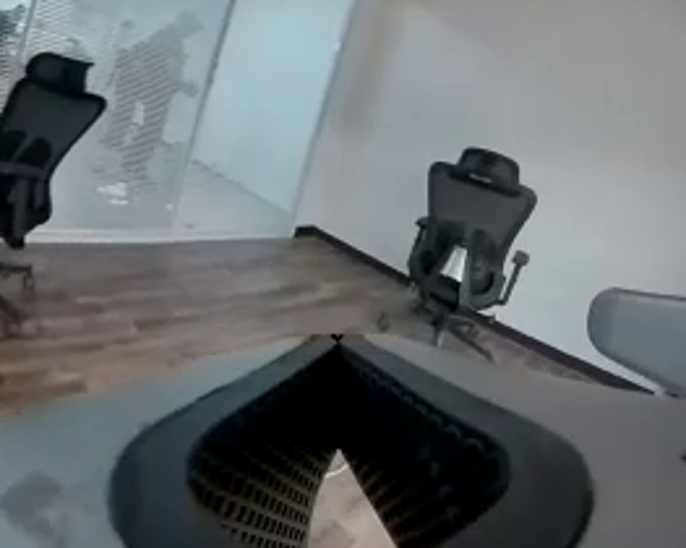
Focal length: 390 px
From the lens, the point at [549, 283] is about 246 centimeters away.
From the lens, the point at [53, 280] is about 167 centimeters away.
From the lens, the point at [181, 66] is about 196 centimeters away.
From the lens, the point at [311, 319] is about 220 centimeters away.
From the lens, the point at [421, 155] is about 282 centimeters away.
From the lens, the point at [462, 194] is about 184 centimeters away.
